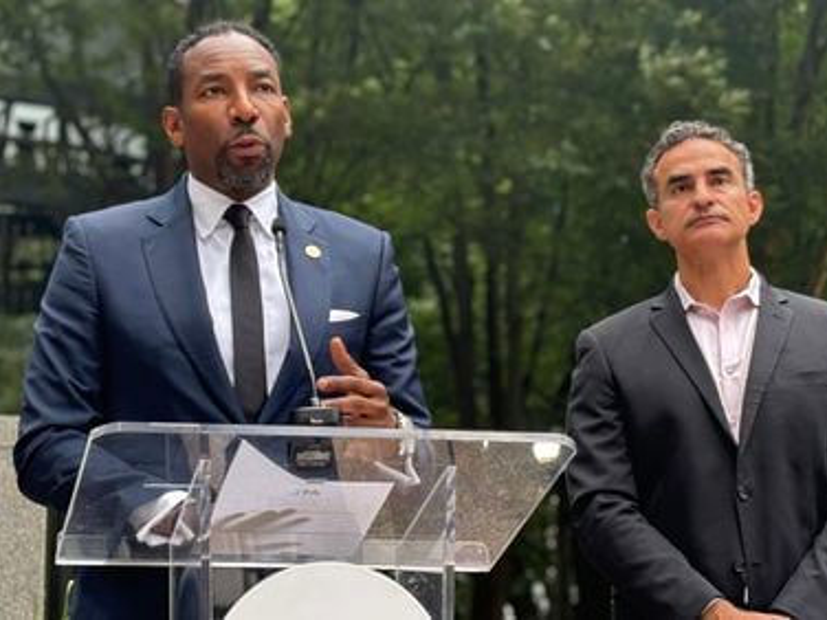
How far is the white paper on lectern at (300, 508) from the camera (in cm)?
604.8
